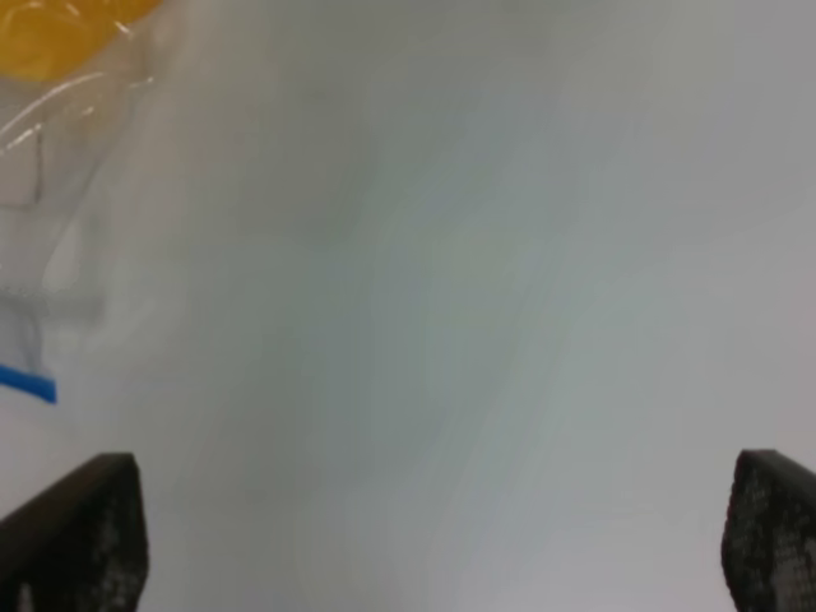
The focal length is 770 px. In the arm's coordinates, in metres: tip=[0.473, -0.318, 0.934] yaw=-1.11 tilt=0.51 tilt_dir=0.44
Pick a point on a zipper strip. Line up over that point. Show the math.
Zipper strip: pixel (26, 380)
Where the gripper would land: (408, 438)
Offset right in the image ≈ -0.160 m
Offset up in the image ≈ 0.025 m
Image right, in the arm's axes = (cos(yaw), sin(yaw)) = (cos(-1.11), sin(-1.11)) = (0.445, -0.896)
Image up, in the arm's axes = (-sin(yaw), cos(yaw)) = (0.896, 0.445)
Move = offset right · image right + offset up · image up = -0.160 · (0.445, -0.896) + 0.025 · (0.896, 0.445) = (-0.049, 0.154) m
Target = tip + move = (0.473, -0.318) + (-0.049, 0.154) = (0.424, -0.164) m
Distance to move = √((-0.049)² + 0.154²) = 0.162 m
Lined up already (within 0.02 m)? 0.162 ≥ 0.02, so no
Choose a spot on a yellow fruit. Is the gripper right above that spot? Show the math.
Yellow fruit: pixel (64, 28)
Where the gripper would land: (408, 438)
Offset right in the image ≈ -0.143 m
Offset up in the image ≈ 0.169 m
Image right, in the arm's axes = (cos(yaw), sin(yaw)) = (cos(-1.11), sin(-1.11)) = (0.445, -0.896)
Image up, in the arm's axes = (-sin(yaw), cos(yaw)) = (0.896, 0.445)
Move = offset right · image right + offset up · image up = -0.143 · (0.445, -0.896) + 0.169 · (0.896, 0.445) = (0.088, 0.203) m
Target = tip + move = (0.473, -0.318) + (0.088, 0.203) = (0.561, -0.115) m
Distance to move = √(0.088² + 0.203²) = 0.221 m
Lined up (within 0.02 m)? 0.221 ≥ 0.02, so no
